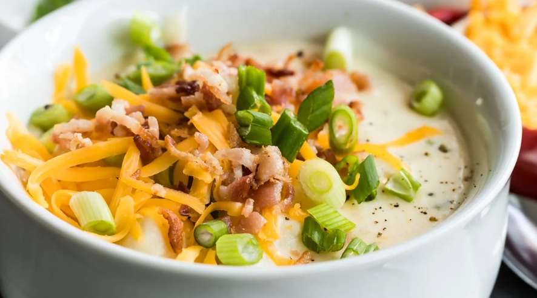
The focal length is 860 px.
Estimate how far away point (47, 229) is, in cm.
18.1
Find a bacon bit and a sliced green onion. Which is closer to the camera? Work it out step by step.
Bacon bit: at (174, 229), depth ≈ 19.5 cm
Sliced green onion: at (289, 135), depth ≈ 21.6 cm
Compare the depths: 19.5 < 21.6
Closer to the camera: bacon bit
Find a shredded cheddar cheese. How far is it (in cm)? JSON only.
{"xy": [80, 70], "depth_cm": 25.8}
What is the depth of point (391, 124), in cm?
24.8
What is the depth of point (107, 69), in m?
0.27
